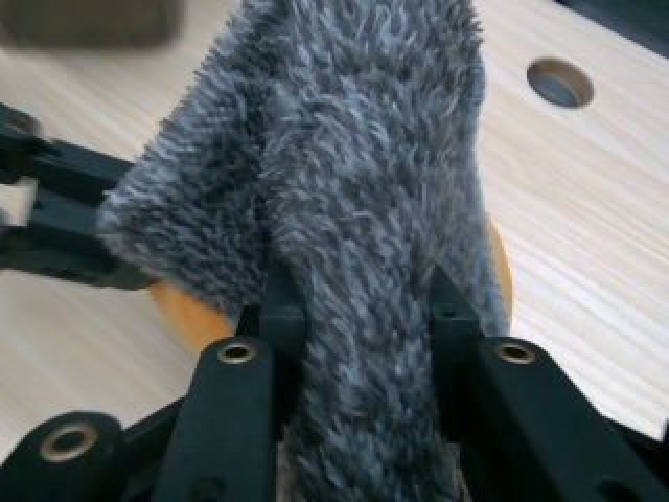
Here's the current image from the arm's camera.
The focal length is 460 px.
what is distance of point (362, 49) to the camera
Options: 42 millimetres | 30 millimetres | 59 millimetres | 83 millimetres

83 millimetres

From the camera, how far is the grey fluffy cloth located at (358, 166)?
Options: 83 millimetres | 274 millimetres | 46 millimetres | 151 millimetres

83 millimetres

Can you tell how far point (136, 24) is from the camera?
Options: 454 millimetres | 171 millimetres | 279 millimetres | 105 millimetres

279 millimetres

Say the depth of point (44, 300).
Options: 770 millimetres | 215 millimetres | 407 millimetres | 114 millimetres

215 millimetres

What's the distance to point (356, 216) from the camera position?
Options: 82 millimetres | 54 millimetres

82 millimetres

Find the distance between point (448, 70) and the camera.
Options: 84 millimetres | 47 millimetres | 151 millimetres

84 millimetres

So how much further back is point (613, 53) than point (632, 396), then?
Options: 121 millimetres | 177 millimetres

121 millimetres

